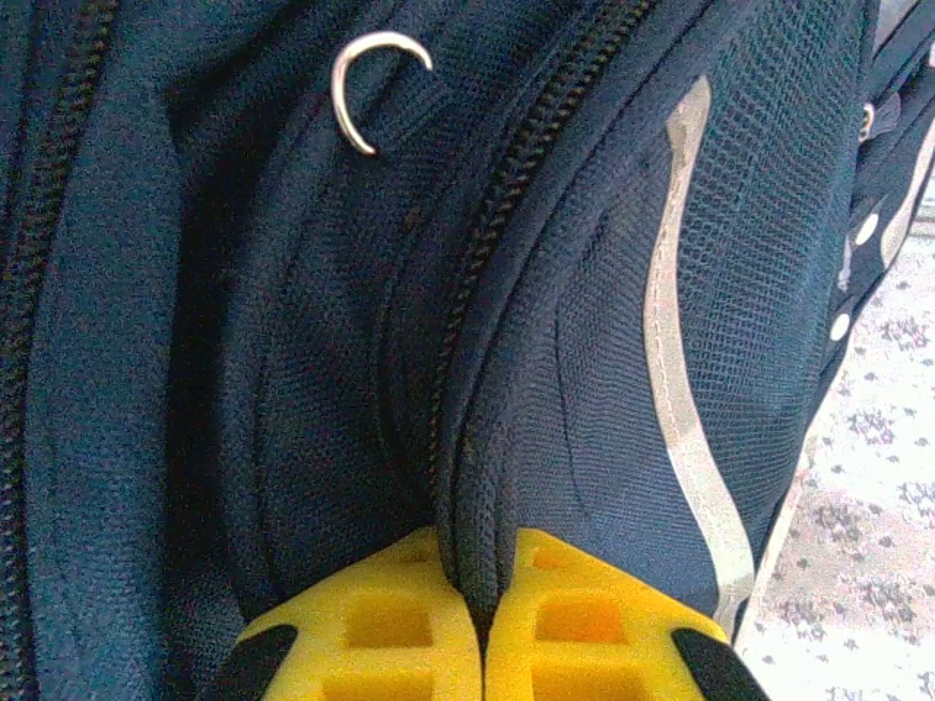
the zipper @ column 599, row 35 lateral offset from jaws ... Right by 1.2 centimetres
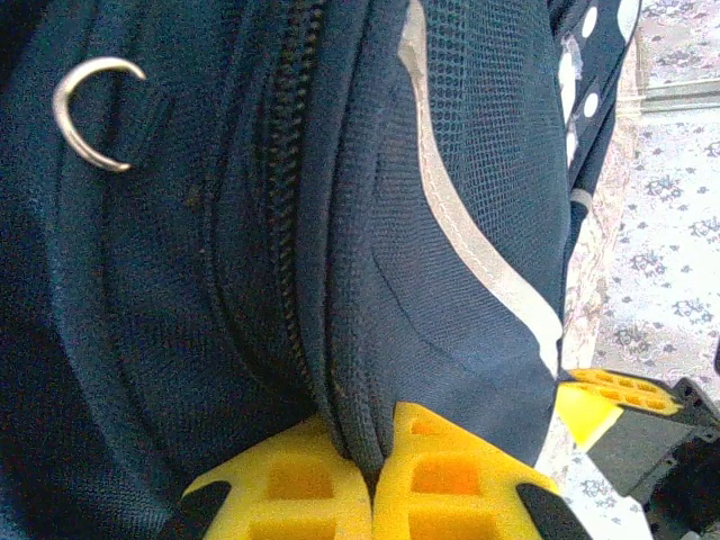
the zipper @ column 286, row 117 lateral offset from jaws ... Left by 1.1 centimetres
